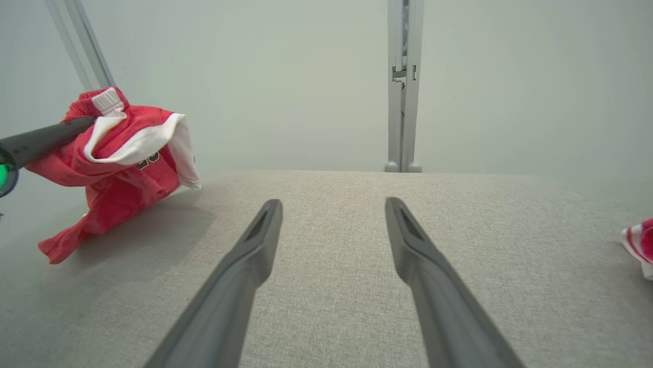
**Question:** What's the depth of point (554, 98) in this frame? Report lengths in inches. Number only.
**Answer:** 23.1

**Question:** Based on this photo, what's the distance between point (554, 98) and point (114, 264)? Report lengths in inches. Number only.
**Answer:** 34.5

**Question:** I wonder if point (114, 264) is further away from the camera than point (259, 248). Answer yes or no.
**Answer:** Yes.

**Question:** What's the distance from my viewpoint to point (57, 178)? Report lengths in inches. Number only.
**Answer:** 8.7

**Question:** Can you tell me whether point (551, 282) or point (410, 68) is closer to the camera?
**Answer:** point (551, 282)

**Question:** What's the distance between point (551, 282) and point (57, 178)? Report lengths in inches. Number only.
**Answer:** 17.4

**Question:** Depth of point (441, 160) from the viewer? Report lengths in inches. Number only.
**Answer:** 29.2

